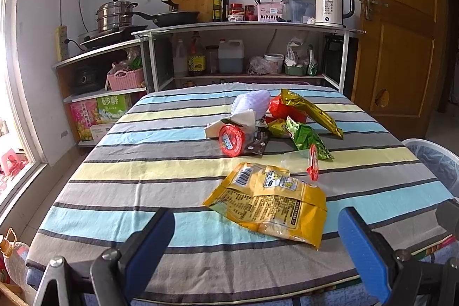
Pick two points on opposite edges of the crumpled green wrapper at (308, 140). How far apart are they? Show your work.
True span ≈ 3.4 cm
Opposite edges: (305, 150), (314, 129)
Span in the image = √((314 − 305)² + (150 − 129)²) = 23 px
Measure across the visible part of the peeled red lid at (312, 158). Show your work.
True span ≈ 4.6 cm
Opposite edges: (312, 144), (312, 182)
Span in the image = 182 − 144 = 38 px
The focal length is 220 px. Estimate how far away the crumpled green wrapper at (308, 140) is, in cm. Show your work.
Distance = focal length × true span / span in the image = 220 × 3.4 / 23 = 32.5 cm
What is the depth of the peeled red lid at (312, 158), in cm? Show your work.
Distance = focal length × true span / span in the image = 220 × 4.6 / 38 = 26.6 cm
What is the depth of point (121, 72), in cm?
95.0
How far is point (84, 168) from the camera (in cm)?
27.3
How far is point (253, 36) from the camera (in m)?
1.328
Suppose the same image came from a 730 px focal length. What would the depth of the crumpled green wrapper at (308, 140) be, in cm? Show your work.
Distance = focal length × true span / span in the image = 730 × 3.4 / 23 = 107.9 cm
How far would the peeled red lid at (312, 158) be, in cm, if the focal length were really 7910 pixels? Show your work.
Distance = focal length × true span / span in the image = 7910 × 4.6 / 38 = 957.5 cm
